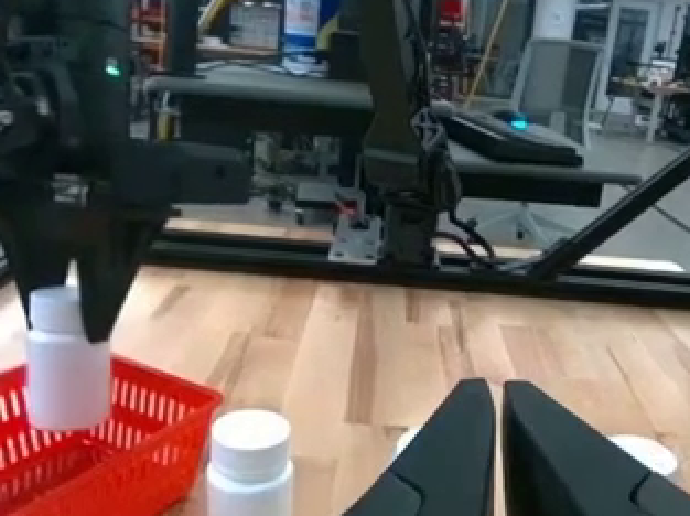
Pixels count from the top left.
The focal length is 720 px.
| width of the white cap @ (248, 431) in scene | 34 mm |
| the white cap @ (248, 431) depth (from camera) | 330 mm |
